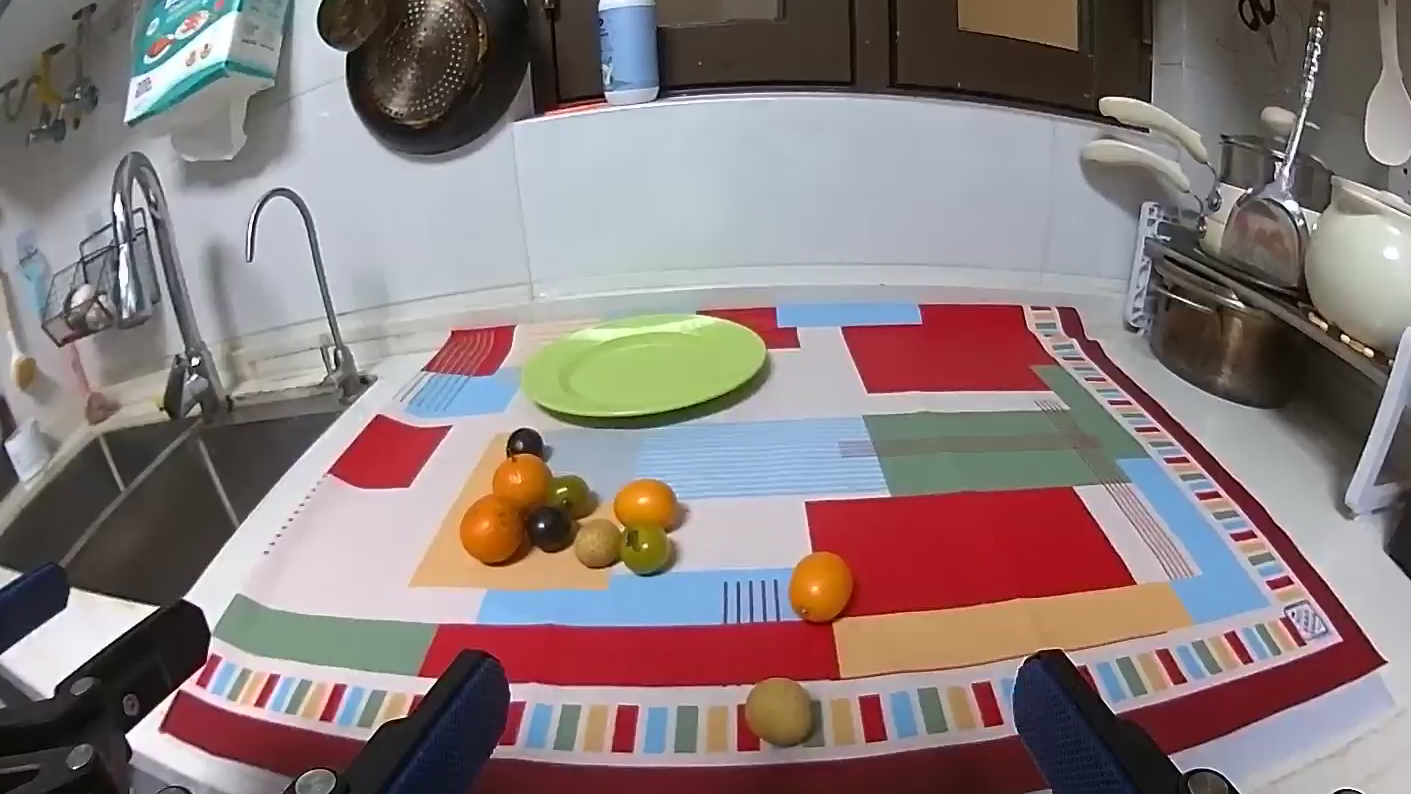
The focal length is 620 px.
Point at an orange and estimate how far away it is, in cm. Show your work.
Position in the image: (821, 583)
Opposite edges: (812, 621), (830, 552)
Size in pixels = sqrt((830 - 812)**2 + (621 - 552)**2) = 71 px
True size ~ 3.4 cm
Depth = focal length * true size / size in pixels = 620 * 3.4 / 71 = 29.7 cm
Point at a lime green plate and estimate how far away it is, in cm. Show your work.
Position in the image: (638, 366)
Opposite edges: (522, 383), (765, 348)
Size in pixels = sqrt((765 - 522)**2 + (383 - 348)**2) = 246 px
True size ~ 21.7 cm
Depth = focal length * true size / size in pixels = 620 * 21.7 / 246 = 54.7 cm
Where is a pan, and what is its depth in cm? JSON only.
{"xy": [427, 86], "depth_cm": 46.4}
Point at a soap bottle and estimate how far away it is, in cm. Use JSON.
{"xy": [627, 14], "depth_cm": 48.1}
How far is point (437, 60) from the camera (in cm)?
44.9
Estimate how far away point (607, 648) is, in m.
0.285
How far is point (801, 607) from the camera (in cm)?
29.1
